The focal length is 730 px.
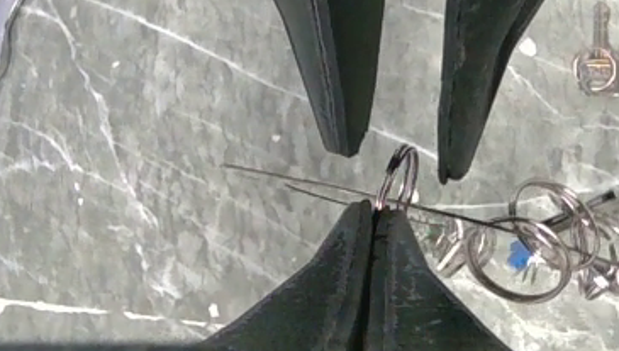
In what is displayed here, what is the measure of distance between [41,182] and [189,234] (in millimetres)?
120

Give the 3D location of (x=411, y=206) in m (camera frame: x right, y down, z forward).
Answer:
(0.058, 0.017, 0.407)

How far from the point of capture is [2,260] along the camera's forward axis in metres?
0.53

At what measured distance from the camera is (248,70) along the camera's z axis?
468 mm

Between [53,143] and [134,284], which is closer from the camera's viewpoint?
[134,284]

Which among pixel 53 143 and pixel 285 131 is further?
pixel 53 143

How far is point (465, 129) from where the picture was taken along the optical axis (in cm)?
13.5

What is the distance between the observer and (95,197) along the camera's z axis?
19.81 inches

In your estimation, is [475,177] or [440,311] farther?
[475,177]

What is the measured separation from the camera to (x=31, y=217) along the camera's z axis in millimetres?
522

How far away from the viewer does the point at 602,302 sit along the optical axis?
0.37m

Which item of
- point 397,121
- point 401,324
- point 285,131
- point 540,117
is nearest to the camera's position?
point 401,324

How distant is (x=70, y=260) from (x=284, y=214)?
154 millimetres

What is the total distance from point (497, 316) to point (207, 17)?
26.1 cm

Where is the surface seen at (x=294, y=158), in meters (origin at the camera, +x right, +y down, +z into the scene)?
(-0.008, -0.011, 0.450)

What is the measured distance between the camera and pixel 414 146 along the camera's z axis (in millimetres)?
421

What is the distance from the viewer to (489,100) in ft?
0.43

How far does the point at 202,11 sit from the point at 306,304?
41.6 cm

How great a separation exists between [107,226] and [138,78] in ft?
0.32

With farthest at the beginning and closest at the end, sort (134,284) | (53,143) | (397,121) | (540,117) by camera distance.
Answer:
(53,143)
(134,284)
(397,121)
(540,117)

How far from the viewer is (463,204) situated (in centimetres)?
40.6

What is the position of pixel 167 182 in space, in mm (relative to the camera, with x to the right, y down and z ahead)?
(-88, 4, 483)

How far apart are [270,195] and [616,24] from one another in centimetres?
22.5
